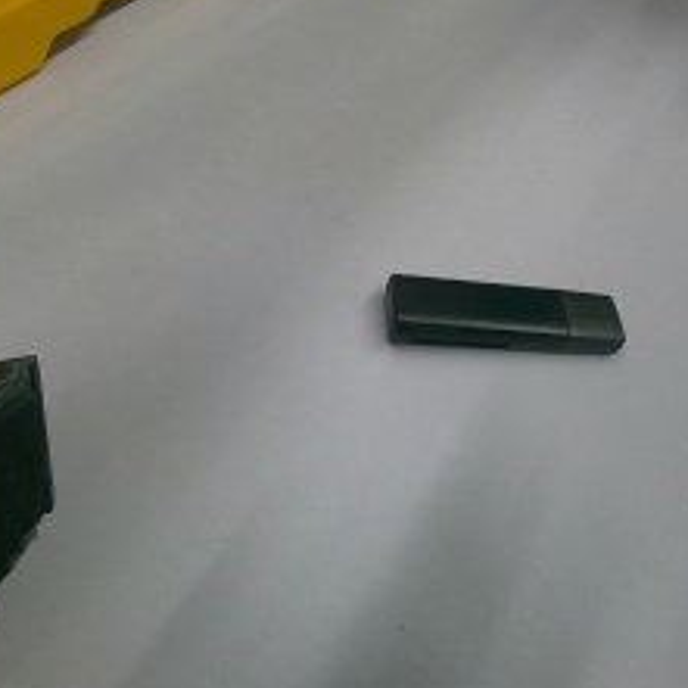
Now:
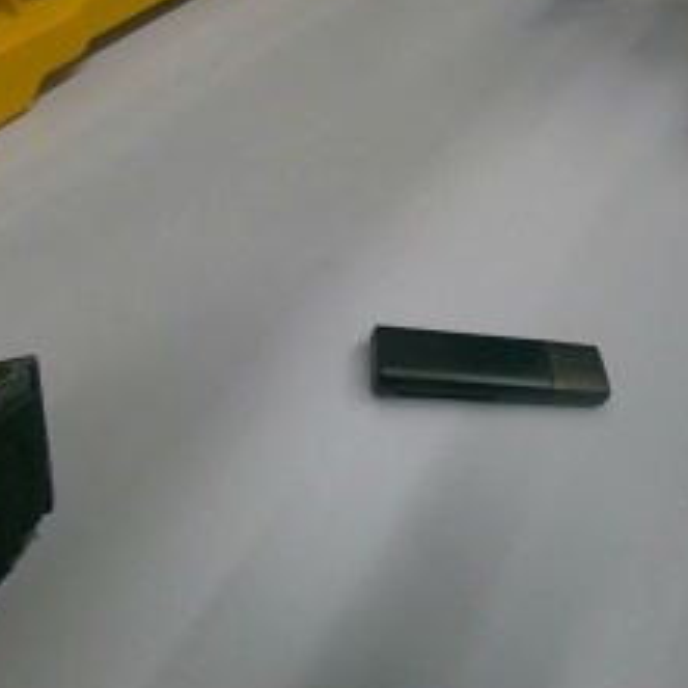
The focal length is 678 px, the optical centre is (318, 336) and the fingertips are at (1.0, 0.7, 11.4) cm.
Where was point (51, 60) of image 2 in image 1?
[62, 21]
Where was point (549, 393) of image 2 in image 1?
[565, 340]
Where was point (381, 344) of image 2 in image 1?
[397, 292]
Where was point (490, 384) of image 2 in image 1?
[506, 331]
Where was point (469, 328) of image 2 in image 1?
[485, 277]
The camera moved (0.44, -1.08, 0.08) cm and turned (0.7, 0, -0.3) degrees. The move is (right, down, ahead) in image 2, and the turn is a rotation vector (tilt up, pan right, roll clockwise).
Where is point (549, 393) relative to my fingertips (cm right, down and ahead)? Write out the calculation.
In image 1: (565, 340)
Lens distortion: small
With the camera's turn undone = (565, 340) rotated by (-0.7, 0, 0.3) degrees = (565, 350)
Parallax in y = 350 - 393 = -43 px
Pixels from centre = 350 - 336 = 14 px
Depth = (focal length * move down - pixels from centre * move ahead) / parallax = (678 * (-1.08) - 14 * 0.08) / (-43) = (-732.24 - 1.12) / (-43) = -733.36 / (-43) = 17.1 cm
Right of the camera = (x - centre x) * depth / focal length = (549 - 318) * 17.1 / 678 = 5.8 cm
Down from the camera = (y - centre y) * depth / focal length = (393 - 336) * 17.1 / 678 = 1.4 cm
Offset = (right, down, depth) - fingertips = (5.8, 1.4, 17.1) - (1.0, 0.7, 11.4) = (4.8, 0.7, 5.7) cm
Between the fingers? no
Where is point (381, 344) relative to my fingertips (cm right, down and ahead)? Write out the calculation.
In image 1: (397, 292)
Lens distortion: small
With the camera's turn undone = (397, 292) rotated by (-0.7, 0, 0.3) degrees = (397, 301)
Parallax in y = 301 - 344 = -43 px
Pixels from centre = 301 - 336 = -35 px
Depth = (focal length * move down - pixels from centre * move ahead) / parallax = (678 * (-1.08) - (-35) * 0.08) / (-43) = (-732.24 - (-2.8)) / (-43) = -729.44 / (-43) = 17.0 cm
Right of the camera = (x - centre x) * depth / focal length = (381 - 318) * 17.0 / 678 = 1.6 cm
Down from the camera = (y - centre y) * depth / focal length = (344 - 336) * 17.0 / 678 = 0.2 cm
Offset = (right, down, depth) - fingertips = (1.6, 0.2, 17.0) - (1.0, 0.7, 11.4) = (0.6, -0.5, 5.6) cm
Between the fingers? no
